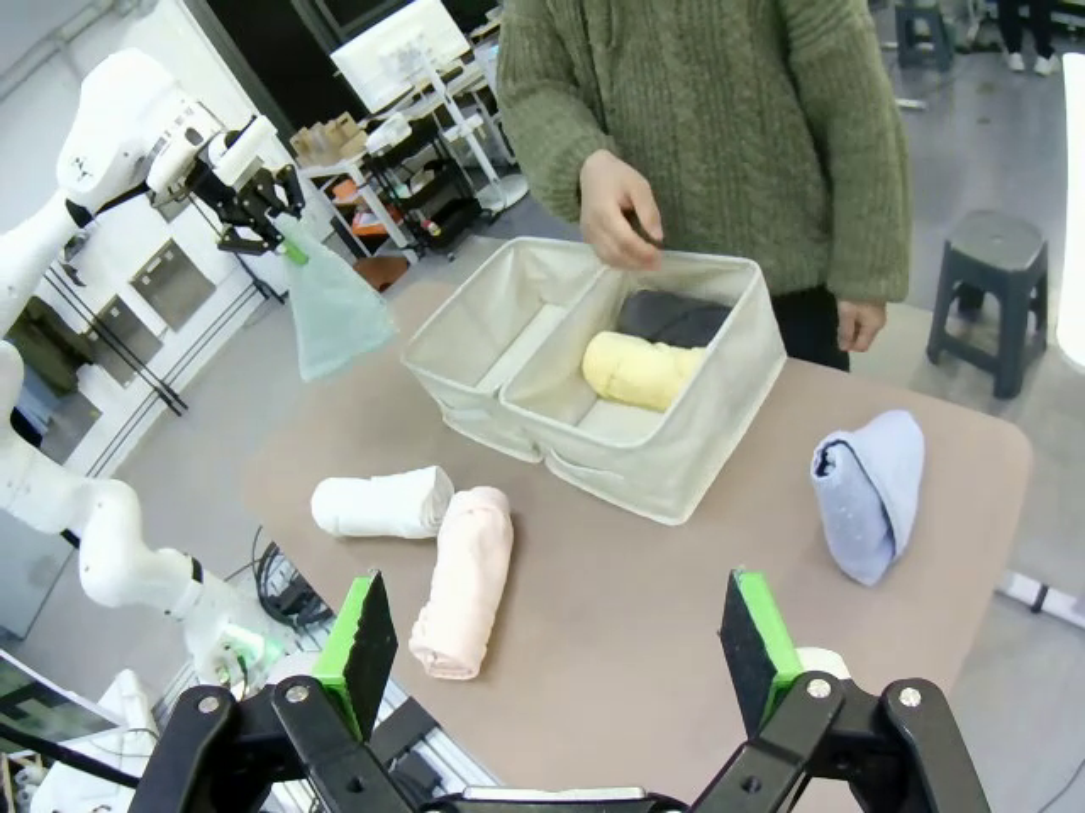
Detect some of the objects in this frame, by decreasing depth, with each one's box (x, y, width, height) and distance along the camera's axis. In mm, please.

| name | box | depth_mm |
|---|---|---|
| white monitor | [331, 0, 139, 113] | 2779 |
| gray plastic stool | [927, 212, 121, 186] | 1246 |
| beige fabric storage box | [402, 239, 200, 223] | 955 |
| white rolled towel | [310, 466, 144, 73] | 757 |
| yellow rolled towel | [581, 332, 124, 80] | 753 |
| dark gray rolled towel | [617, 290, 115, 59] | 753 |
| white rolled towel | [409, 488, 105, 193] | 600 |
| beige fabric storage box | [500, 252, 285, 273] | 595 |
| blue rolled towel | [810, 410, 116, 176] | 443 |

